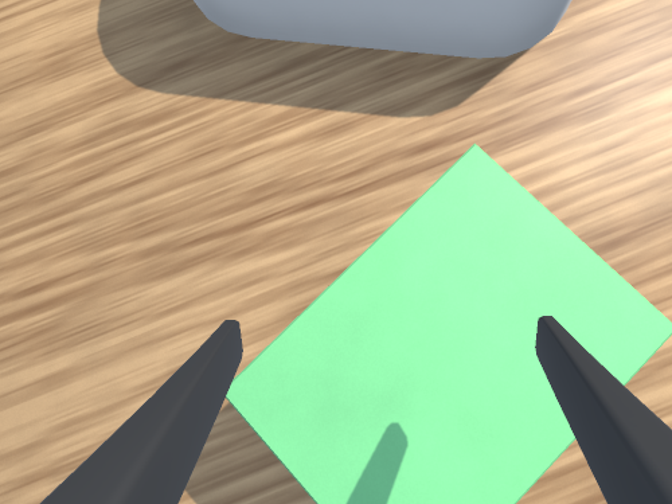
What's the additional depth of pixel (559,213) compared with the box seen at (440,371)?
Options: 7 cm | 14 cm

7 cm

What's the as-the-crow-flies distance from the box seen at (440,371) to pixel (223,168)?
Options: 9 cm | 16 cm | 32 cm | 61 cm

16 cm

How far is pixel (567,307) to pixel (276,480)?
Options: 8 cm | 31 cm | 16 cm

16 cm

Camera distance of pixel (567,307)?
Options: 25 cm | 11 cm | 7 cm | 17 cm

17 cm

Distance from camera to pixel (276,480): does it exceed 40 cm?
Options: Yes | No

No

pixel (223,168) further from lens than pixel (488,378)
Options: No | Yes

Yes

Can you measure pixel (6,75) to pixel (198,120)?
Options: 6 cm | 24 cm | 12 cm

12 cm

